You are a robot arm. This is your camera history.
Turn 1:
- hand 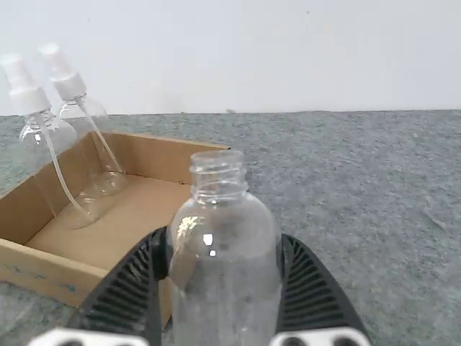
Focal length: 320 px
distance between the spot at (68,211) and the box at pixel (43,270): 3.9 inches
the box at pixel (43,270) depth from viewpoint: 8.8 inches
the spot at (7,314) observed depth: 9.3 inches
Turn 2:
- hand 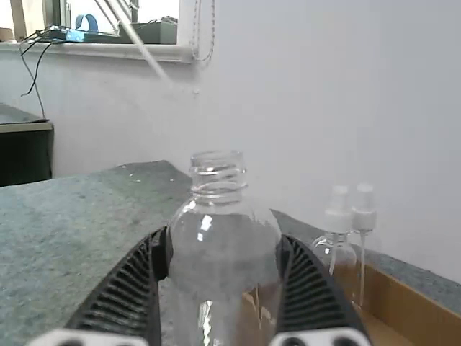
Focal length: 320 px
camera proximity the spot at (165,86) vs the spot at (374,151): the spot at (374,151)
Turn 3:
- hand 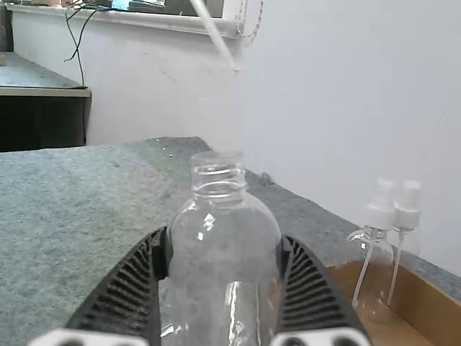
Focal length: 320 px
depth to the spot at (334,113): 22.0 inches
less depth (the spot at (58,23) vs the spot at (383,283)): the spot at (383,283)
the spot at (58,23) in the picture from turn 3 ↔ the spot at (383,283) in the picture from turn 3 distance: 61.3 inches
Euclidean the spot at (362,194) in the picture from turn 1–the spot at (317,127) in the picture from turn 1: 4.9 inches
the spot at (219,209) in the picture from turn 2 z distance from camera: 4.5 inches
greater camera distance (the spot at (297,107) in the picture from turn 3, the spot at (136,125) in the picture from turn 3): the spot at (136,125) in the picture from turn 3
